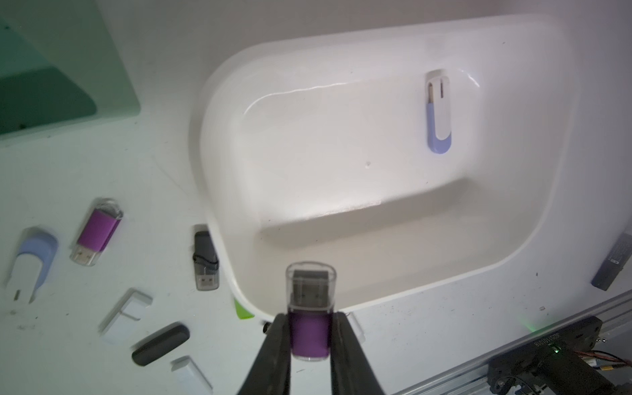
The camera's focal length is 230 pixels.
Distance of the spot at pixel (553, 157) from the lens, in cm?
Approx. 17.1 cm.
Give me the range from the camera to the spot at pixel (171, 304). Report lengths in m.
Approx. 0.210 m.
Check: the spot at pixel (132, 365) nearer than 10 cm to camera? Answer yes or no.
No.
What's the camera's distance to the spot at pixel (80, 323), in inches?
Approx. 7.8 in.
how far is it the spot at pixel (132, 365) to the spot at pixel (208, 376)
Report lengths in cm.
Approx. 7.4 cm.
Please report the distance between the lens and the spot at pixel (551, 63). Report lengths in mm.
Approx. 152 mm.
